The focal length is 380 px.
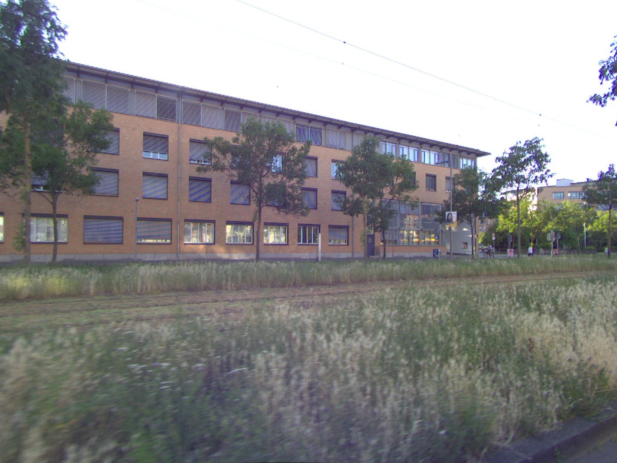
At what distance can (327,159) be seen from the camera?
4001 centimetres

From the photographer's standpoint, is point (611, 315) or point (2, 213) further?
point (2, 213)

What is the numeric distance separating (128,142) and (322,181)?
1885cm

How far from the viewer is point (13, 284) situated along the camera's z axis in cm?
881

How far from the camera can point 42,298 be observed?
8.88 meters

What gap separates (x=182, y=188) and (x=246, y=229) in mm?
7019

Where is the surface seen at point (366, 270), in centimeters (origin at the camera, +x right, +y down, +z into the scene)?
(224, 147, 1494)

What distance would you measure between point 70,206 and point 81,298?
2182cm

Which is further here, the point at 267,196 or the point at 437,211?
the point at 437,211

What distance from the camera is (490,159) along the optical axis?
2500 cm

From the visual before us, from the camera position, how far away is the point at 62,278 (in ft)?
31.3

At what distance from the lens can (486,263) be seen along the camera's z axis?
1916 centimetres

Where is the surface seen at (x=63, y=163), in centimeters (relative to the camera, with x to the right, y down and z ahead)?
(-1210, -322, 1810)

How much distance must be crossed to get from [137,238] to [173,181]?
213 inches

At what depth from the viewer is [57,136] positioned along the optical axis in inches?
858

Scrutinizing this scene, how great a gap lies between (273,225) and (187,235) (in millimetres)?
8399

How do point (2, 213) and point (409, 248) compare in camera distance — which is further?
point (409, 248)

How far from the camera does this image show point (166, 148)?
3088 centimetres

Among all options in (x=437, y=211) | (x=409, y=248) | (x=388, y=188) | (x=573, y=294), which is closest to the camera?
(x=573, y=294)

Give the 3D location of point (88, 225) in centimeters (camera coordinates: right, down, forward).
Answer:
(-1666, -45, 2779)

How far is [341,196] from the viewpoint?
41.2m

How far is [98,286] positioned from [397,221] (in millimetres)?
39406

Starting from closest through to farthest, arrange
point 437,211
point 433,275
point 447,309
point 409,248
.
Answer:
point 447,309, point 433,275, point 437,211, point 409,248
